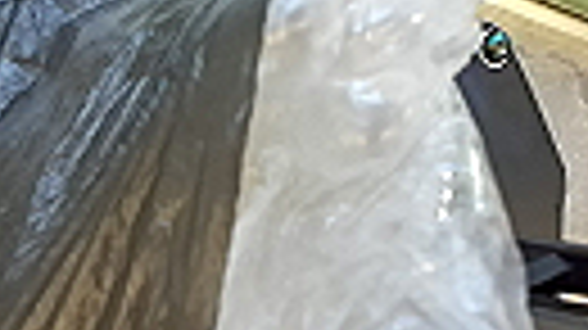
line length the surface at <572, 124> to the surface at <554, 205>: 79 cm
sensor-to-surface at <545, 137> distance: 60 cm
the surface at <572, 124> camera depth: 121 cm
